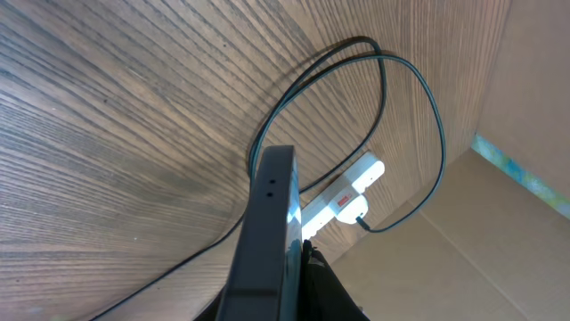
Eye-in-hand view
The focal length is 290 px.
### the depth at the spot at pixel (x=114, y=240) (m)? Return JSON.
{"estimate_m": 0.279}

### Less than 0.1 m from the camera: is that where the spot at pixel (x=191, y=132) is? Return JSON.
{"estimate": false}

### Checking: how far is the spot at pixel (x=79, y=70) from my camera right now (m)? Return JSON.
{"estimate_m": 0.167}

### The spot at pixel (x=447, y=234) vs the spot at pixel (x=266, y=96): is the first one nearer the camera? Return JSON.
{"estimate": false}

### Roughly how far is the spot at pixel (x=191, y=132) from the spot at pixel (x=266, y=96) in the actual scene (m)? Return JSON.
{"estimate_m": 0.072}

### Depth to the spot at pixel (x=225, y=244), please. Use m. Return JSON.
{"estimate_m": 0.405}

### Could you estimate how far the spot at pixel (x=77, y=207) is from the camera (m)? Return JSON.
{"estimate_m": 0.231}

